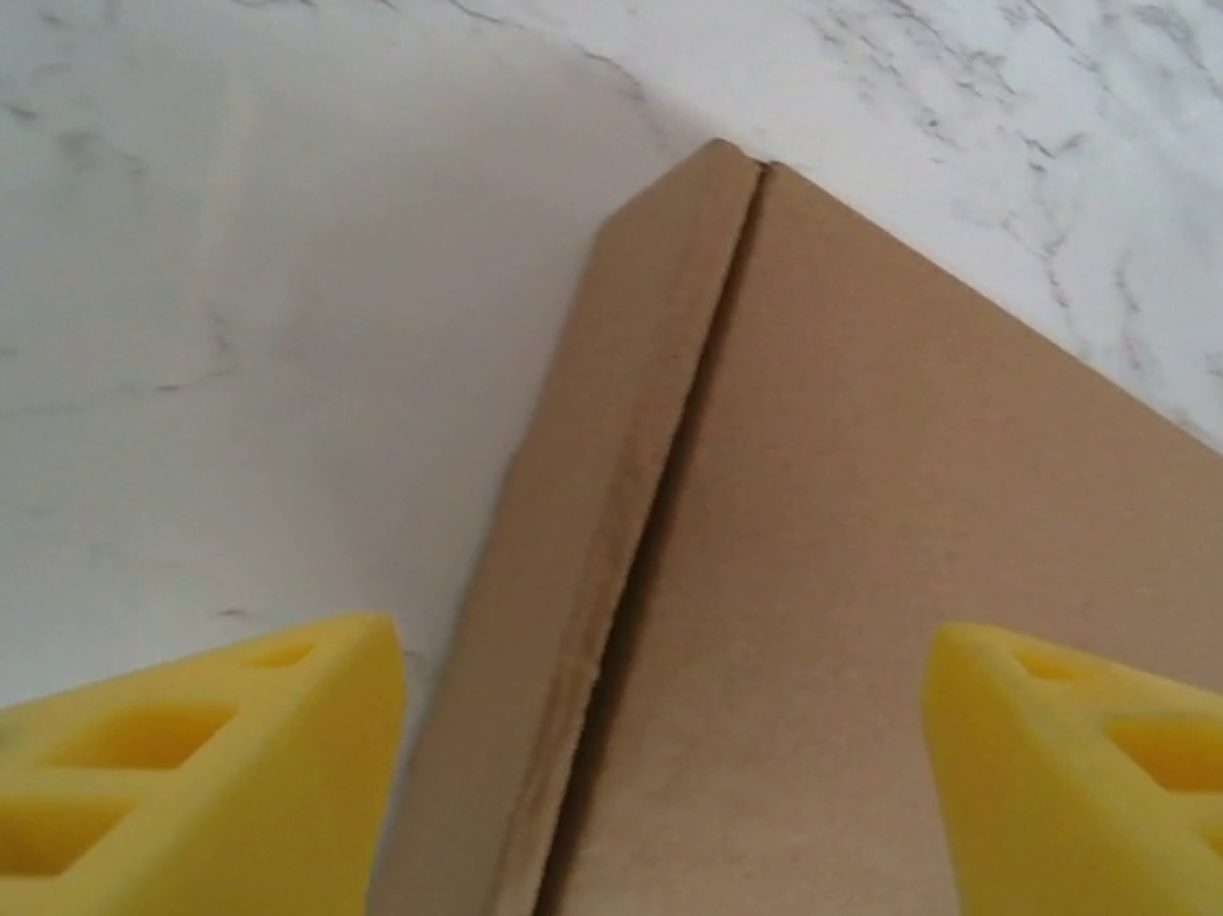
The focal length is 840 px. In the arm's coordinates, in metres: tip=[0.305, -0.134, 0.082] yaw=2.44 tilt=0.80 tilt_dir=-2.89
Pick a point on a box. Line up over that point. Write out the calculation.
Box: at (801, 455)
Where the gripper would land: (585, 633)
Gap right in the image ~ 0.036 m
Gap up in the image ~ 0.026 m
Image right, in the arm's axes = (cos(yaw), sin(yaw)) = (cos(2.44), sin(2.44)) = (-0.764, 0.645)
Image up, in the arm's axes = (-sin(yaw), cos(yaw)) = (-0.645, -0.764)
Move = gap right * image right + gap up * image up = 0.036 * (-0.764, 0.645) + 0.026 * (-0.645, -0.764) = (-0.044, 0.003) m
Goal = tip + move = (0.305, -0.134) + (-0.044, 0.003) = (0.261, -0.131) m
Length of the move = sqrt((-0.044)**2 + 0.003**2) = 0.044 m
Lined up already (within 0.02 m)? 0.044 >= 0.02, so no
